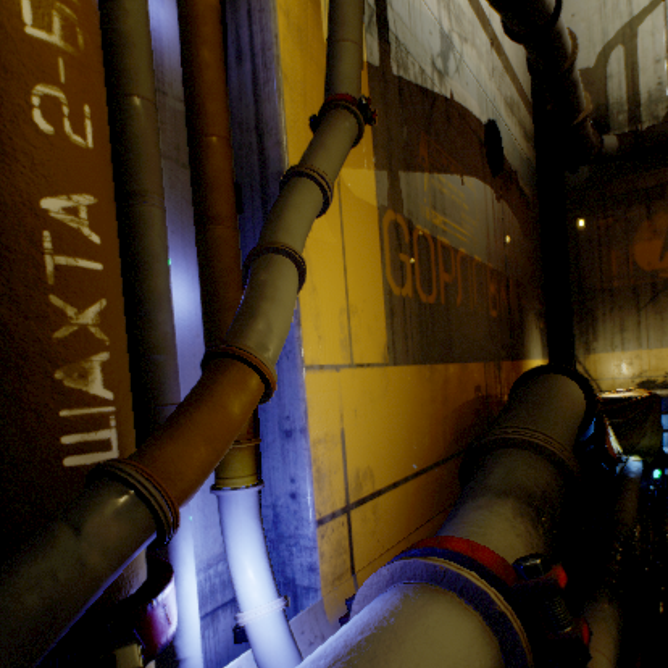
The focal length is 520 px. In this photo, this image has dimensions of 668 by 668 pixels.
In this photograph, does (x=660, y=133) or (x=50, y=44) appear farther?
(x=660, y=133)

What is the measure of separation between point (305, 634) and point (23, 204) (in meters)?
2.82

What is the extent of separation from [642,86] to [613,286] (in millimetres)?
3876

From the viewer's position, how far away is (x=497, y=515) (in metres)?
3.39

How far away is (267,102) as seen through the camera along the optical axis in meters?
3.67

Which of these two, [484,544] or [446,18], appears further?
[446,18]

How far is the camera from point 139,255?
2513 mm

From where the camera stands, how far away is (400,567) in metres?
2.65

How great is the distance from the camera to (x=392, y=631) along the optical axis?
2090 mm

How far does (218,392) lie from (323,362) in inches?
71.7

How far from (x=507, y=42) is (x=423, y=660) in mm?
10834

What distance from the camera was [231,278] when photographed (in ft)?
9.87

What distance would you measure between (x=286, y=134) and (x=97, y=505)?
113 inches

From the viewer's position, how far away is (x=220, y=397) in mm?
1877

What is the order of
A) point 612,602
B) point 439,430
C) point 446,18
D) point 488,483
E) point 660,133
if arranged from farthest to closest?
1. point 660,133
2. point 446,18
3. point 439,430
4. point 488,483
5. point 612,602

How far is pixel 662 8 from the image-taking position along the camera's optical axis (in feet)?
36.3

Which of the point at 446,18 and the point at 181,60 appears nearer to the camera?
the point at 181,60

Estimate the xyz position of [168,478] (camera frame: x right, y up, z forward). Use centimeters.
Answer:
(-52, -46, 155)

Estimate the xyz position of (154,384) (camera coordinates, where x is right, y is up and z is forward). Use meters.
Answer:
(-0.88, -0.26, 2.46)

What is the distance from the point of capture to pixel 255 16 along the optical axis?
12.3 feet

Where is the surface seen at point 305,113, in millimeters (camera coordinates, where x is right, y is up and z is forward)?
(-212, 1522, 3851)

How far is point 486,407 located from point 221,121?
531 cm

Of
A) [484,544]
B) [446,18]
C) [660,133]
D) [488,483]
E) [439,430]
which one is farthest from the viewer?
[660,133]
